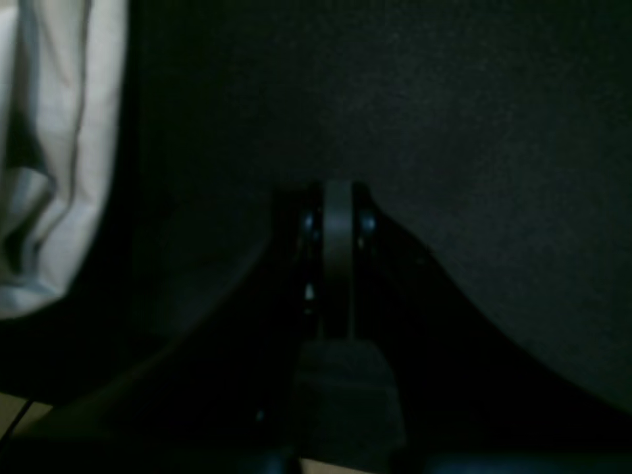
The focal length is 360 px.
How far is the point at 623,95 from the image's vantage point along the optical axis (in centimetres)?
12.0

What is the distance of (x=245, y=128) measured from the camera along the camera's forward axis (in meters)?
0.14

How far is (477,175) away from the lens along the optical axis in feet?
0.44

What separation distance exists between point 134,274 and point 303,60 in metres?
0.11

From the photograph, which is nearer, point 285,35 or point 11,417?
point 285,35

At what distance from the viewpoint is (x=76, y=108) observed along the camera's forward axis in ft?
0.44

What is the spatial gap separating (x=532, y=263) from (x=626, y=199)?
42 millimetres

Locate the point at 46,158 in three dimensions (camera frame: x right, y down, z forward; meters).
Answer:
(-0.098, -0.029, 0.140)

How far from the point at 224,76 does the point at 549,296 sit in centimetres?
15.7

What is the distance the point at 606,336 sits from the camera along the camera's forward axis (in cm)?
14.9

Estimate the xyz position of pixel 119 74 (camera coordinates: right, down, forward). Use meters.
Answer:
(-0.070, -0.058, 0.134)

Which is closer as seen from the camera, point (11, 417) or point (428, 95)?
point (428, 95)

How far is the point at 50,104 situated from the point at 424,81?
5.22 inches

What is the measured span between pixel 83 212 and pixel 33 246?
0.086ft

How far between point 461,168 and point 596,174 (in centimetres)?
5.2

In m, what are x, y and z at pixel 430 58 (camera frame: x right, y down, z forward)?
(0.040, -0.063, 0.124)

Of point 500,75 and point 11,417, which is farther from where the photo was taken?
point 11,417

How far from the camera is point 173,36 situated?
0.13 metres

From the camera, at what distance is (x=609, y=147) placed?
4.96 inches

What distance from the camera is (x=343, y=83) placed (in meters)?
0.13

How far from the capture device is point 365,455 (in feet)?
0.59
